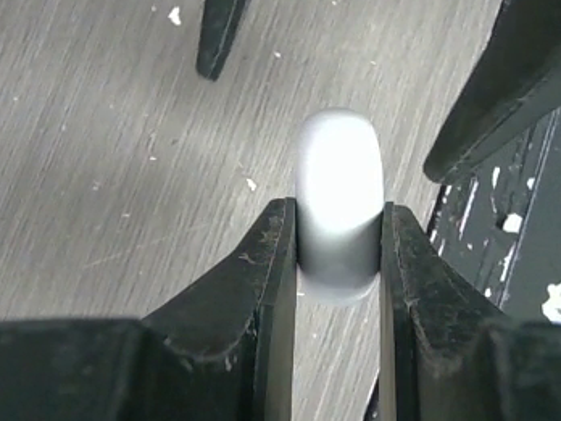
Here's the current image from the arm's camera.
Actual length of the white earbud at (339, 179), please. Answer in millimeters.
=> 44mm
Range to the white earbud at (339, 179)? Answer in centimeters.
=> 13.9cm
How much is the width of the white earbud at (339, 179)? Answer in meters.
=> 0.019m
